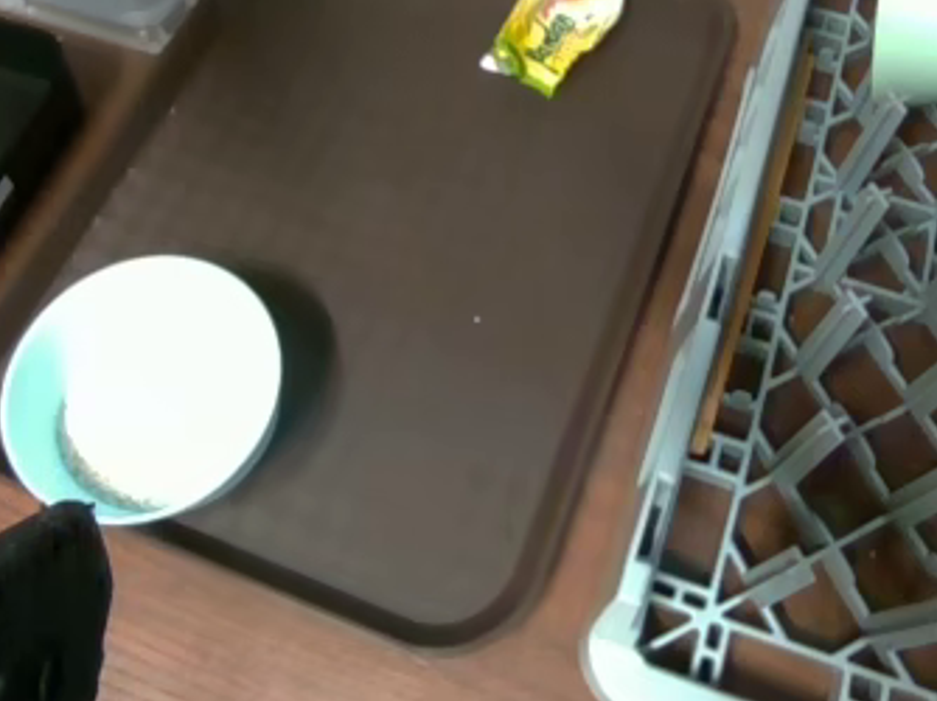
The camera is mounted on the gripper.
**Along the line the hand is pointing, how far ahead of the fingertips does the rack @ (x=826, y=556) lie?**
23 centimetres

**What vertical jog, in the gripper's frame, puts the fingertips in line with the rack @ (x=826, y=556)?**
Down by 21 centimetres

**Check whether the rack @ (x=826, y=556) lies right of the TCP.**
Yes

